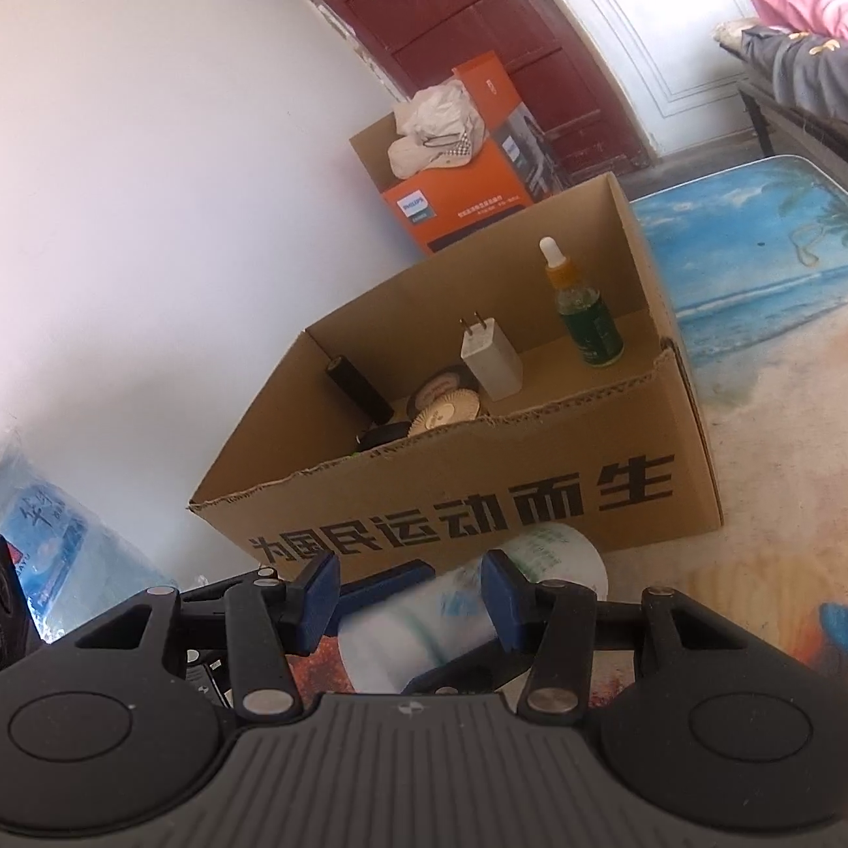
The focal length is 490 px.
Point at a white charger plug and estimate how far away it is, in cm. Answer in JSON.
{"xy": [490, 363], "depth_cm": 34.8}
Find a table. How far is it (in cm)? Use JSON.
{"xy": [807, 405], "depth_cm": 19.4}
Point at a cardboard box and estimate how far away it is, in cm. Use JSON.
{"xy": [480, 483], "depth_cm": 20.2}
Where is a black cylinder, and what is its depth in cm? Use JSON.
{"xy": [356, 387], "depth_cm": 42.9}
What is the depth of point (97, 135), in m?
0.764
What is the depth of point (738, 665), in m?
0.057
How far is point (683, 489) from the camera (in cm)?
17.5
